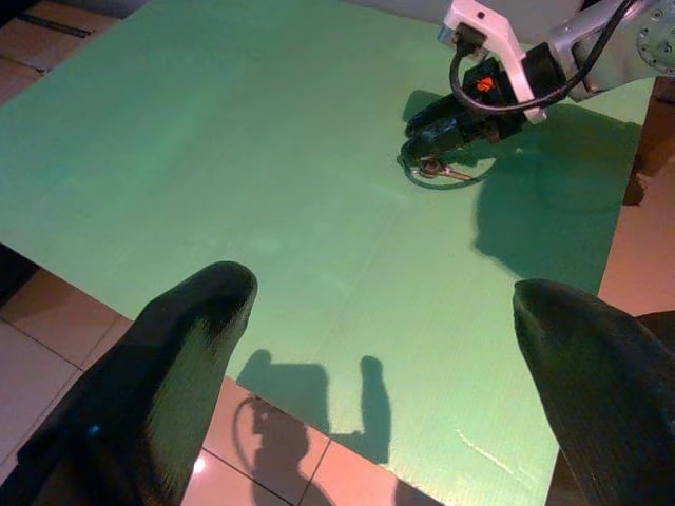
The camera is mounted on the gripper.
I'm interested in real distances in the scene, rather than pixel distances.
Distance (the spot at pixel (303, 352), the spot at pixel (386, 393)) ... 62 mm
the spot at pixel (303, 352) depth value ... 293 mm
lens-to-spot at pixel (82, 58) distance ... 479 mm
the spot at pixel (407, 409)–the spot at pixel (420, 152) distance ... 204 mm
the spot at pixel (262, 329) depth value ... 304 mm
measured depth of the spot at pixel (386, 393) ... 276 mm
